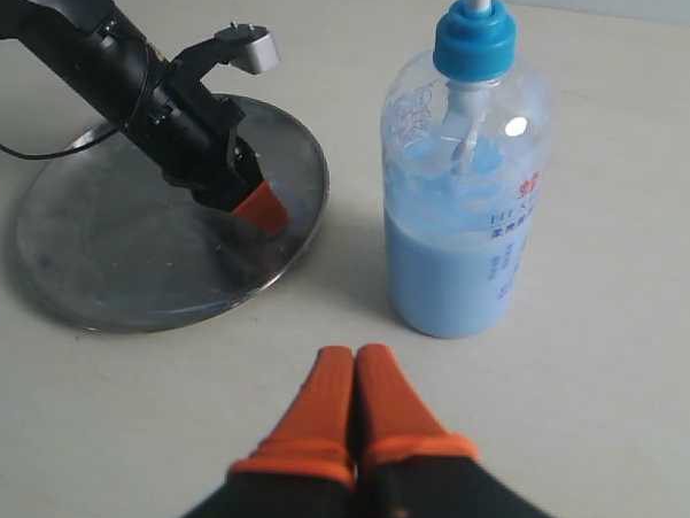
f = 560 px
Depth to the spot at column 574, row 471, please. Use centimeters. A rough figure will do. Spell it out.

Thirty-four centimetres.

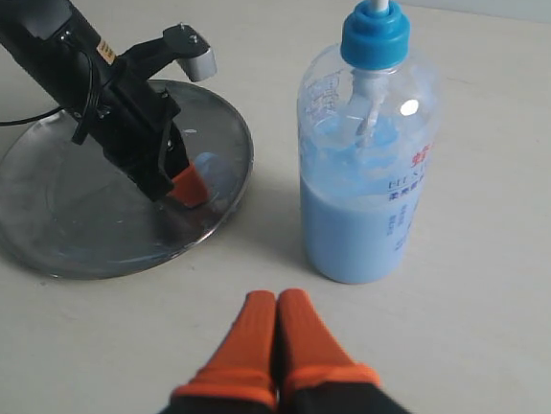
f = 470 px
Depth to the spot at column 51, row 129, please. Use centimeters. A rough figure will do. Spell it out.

Fifty-one centimetres.

